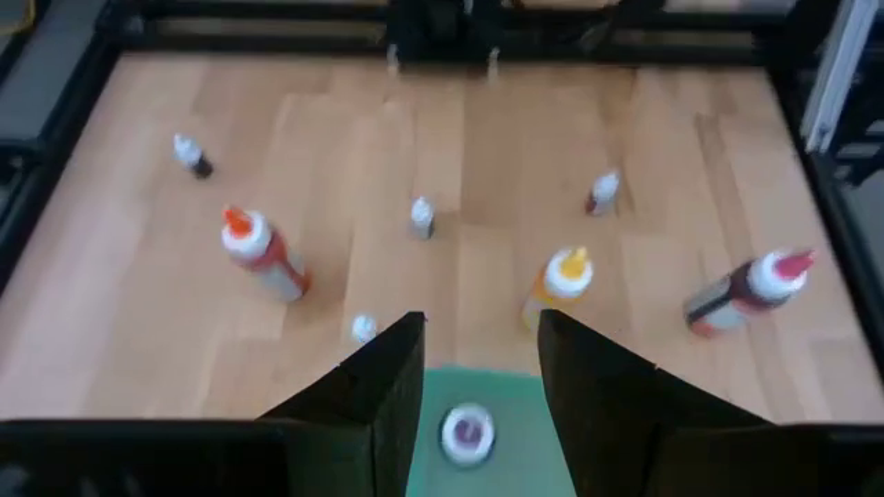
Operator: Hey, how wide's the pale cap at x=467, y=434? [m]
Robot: About 0.037 m
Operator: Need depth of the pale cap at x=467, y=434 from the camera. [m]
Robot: About 0.305 m
